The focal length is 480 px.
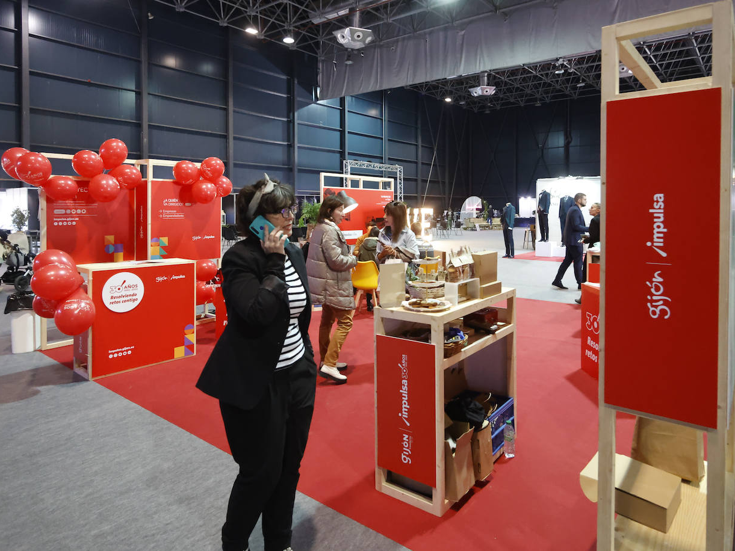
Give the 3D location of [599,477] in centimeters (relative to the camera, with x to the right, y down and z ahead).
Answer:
(72, 62, 145)

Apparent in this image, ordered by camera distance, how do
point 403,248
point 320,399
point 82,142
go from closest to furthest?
1. point 320,399
2. point 403,248
3. point 82,142

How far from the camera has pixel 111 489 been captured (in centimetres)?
235

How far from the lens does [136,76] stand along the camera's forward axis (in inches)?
520

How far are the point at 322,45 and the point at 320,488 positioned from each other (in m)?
16.1

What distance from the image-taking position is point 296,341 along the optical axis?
1.71 meters

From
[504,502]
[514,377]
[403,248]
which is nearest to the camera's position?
[504,502]

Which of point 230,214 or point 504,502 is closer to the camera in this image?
point 504,502

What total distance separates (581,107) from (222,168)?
2267 centimetres

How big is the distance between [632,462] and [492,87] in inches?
660

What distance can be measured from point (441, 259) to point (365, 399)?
131 centimetres

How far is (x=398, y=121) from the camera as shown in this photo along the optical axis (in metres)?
21.6

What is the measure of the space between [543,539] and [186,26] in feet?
52.1

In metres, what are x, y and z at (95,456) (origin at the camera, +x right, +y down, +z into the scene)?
(-1.50, 1.00, 2.69)

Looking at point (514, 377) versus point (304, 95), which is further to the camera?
point (304, 95)

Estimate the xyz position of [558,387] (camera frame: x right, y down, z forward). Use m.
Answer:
(1.44, 0.84, 3.56)

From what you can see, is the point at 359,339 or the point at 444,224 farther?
the point at 444,224

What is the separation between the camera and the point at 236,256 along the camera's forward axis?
5.15ft

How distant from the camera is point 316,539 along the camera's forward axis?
6.37ft

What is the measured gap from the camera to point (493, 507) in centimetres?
212

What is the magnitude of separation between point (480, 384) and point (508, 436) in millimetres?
372

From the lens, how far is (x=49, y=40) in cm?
1175

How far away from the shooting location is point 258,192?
1.63 metres
